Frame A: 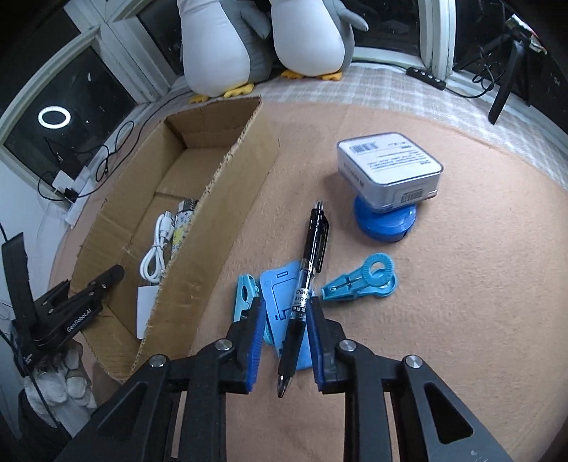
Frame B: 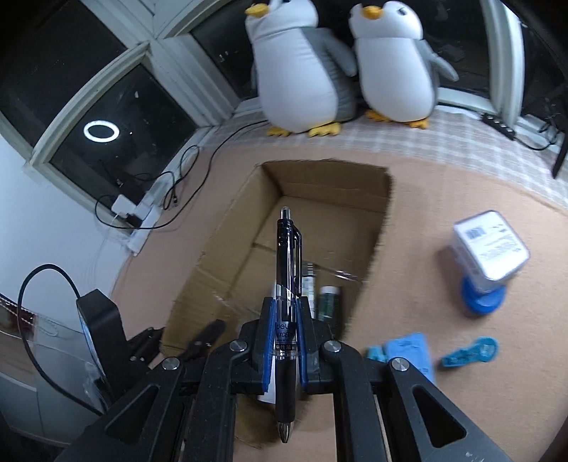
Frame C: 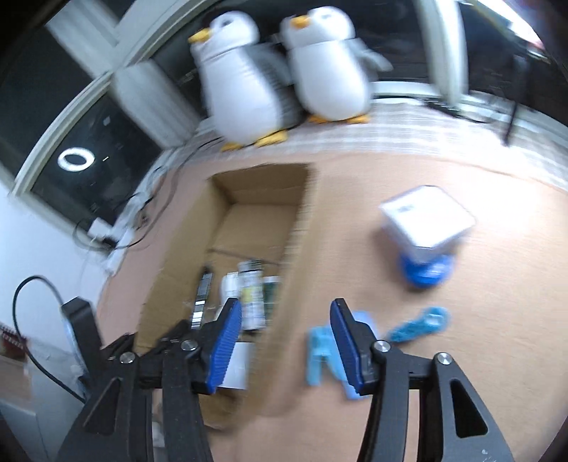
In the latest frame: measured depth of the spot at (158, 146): 568 millimetres.
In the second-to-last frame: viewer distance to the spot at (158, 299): 330 millimetres.
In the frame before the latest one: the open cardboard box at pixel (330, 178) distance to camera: 226 millimetres.
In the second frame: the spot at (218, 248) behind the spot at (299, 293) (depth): 120 millimetres.
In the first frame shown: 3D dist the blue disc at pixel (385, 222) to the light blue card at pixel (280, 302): 94 millimetres.
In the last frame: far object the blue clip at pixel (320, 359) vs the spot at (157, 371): The blue clip at pixel (320, 359).
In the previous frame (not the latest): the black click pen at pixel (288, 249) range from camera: 128 millimetres.
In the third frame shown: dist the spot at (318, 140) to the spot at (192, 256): 261 millimetres.
